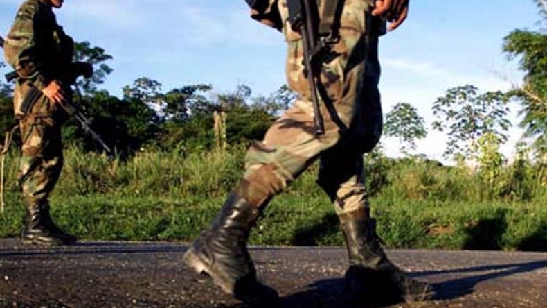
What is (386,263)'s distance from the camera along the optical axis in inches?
129

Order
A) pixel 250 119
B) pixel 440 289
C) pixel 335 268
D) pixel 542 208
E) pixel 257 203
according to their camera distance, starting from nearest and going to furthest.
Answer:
pixel 257 203, pixel 440 289, pixel 335 268, pixel 542 208, pixel 250 119

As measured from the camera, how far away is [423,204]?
11360 mm

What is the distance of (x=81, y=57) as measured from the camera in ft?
131

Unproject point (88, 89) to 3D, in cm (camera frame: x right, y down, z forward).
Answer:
(-849, -297, 3674)

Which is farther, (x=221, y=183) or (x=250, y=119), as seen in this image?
(x=250, y=119)

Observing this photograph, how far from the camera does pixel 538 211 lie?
10.3 m

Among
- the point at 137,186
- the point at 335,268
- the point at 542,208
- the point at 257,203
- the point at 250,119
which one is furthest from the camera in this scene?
the point at 250,119

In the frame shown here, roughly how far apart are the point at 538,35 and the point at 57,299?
29.8 m

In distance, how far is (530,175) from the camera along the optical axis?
1413 cm

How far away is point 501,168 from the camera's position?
1426cm

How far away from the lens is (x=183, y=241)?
9007 millimetres

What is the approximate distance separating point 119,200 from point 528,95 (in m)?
21.7

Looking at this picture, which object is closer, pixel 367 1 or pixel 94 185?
pixel 367 1

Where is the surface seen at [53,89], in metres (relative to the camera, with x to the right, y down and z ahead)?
(-1.62, -0.48, 5.92)

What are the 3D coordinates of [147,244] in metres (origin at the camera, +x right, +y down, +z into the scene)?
(-1.17, 0.84, 7.44)

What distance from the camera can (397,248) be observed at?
29.0 ft

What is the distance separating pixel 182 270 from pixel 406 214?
6026 mm

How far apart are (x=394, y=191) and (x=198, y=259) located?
10.4 metres

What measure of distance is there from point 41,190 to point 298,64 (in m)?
3.63

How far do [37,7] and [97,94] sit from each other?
30.7 m

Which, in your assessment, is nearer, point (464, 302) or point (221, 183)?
point (464, 302)

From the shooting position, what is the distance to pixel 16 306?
2788 millimetres
